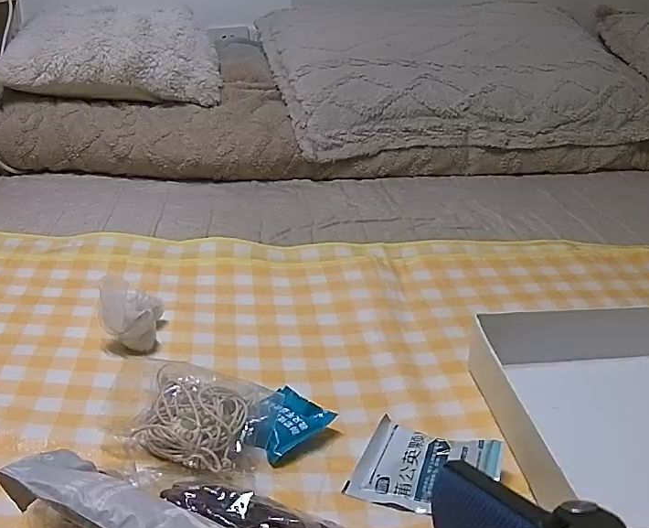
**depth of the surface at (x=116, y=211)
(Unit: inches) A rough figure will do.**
35 inches

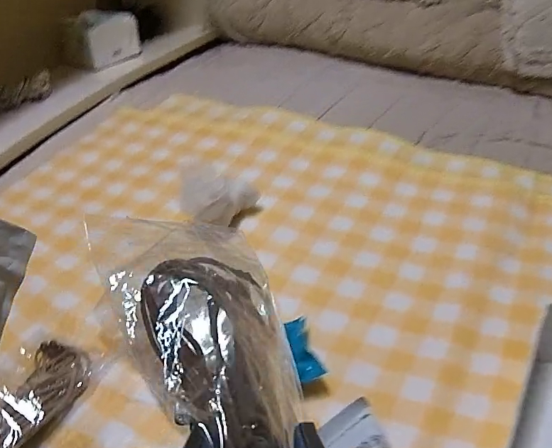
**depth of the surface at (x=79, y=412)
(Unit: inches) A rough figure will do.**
12 inches

